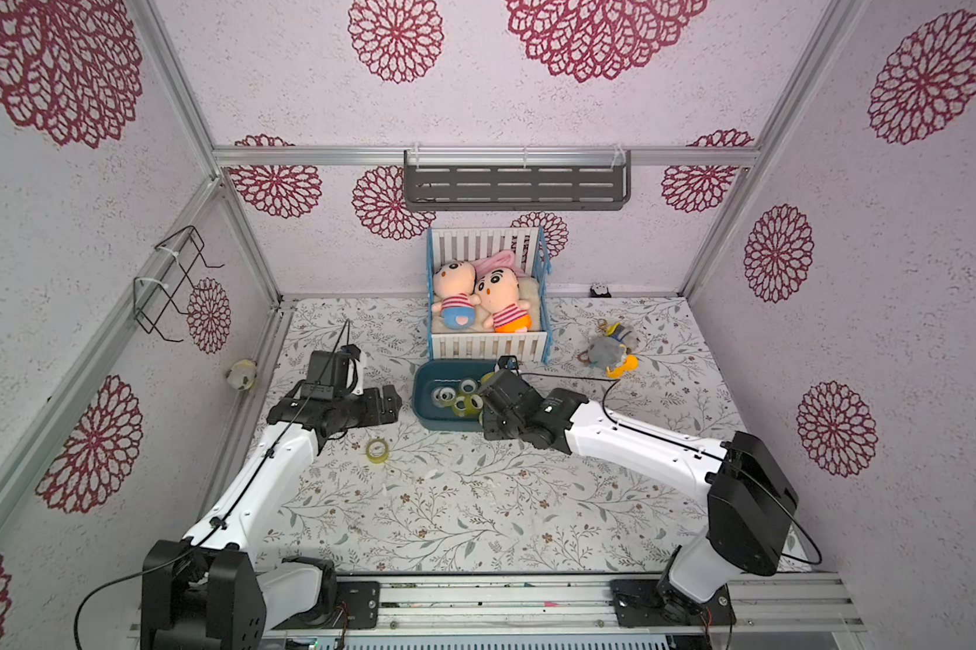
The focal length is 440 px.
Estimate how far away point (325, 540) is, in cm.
82.9
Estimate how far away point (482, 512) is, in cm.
86.3
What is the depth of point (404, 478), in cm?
90.7
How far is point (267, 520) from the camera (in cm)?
48.1
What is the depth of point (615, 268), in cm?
122.8
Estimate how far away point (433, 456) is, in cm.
93.5
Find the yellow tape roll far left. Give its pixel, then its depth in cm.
(377, 450), 94.5 cm
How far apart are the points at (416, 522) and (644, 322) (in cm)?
78.6
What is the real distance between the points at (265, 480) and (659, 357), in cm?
96.3
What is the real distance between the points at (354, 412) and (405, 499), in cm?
26.8
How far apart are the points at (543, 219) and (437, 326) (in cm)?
38.6
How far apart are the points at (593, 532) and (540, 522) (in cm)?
10.3
